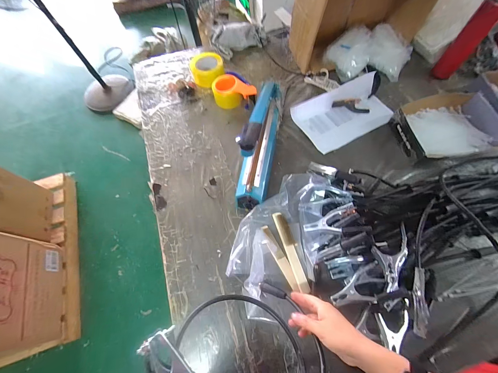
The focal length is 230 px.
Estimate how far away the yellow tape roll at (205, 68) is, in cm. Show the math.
Edge pixels: (207, 51), (207, 88)
Actual size ≈ 13.8 cm
Size in pixels = 88 - 51 = 37 px
Depth = focal length × actual size / size in pixels = 230 × 13.8 / 37 = 85.8 cm
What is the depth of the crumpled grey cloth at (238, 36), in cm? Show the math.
Edge pixels: (210, 43), (266, 36)
Actual size ≈ 23.1 cm
Size in pixels = √((266 - 210)² + (43 - 36)²) = 56 px
Depth = focal length × actual size / size in pixels = 230 × 23.1 / 56 = 94.9 cm
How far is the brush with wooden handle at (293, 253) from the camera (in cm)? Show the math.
Edge pixels: (277, 212), (306, 293)
Actual size ≈ 21.2 cm
Size in pixels = √((306 - 277)² + (293 - 212)²) = 86 px
Depth = focal length × actual size / size in pixels = 230 × 21.2 / 86 = 56.7 cm
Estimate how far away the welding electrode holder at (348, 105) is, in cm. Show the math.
Edge pixels: (332, 107), (368, 109)
Actual size ≈ 12.0 cm
Size in pixels = √((368 - 332)² + (109 - 107)²) = 36 px
Depth = focal length × actual size / size in pixels = 230 × 12.0 / 36 = 76.7 cm
